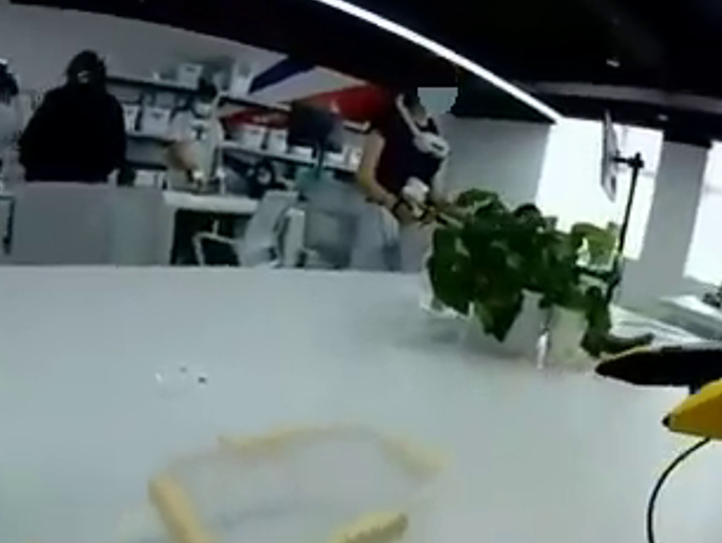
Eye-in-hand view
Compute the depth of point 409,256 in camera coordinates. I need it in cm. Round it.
Roughly 171 centimetres.
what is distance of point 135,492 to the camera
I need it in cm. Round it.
Roughly 33 centimetres.
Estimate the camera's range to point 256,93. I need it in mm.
Roughly 5374 millimetres.
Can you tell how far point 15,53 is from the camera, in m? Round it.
Roughly 3.57 metres.
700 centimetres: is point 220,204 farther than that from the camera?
No.
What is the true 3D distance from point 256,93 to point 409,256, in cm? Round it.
Roughly 439 centimetres.
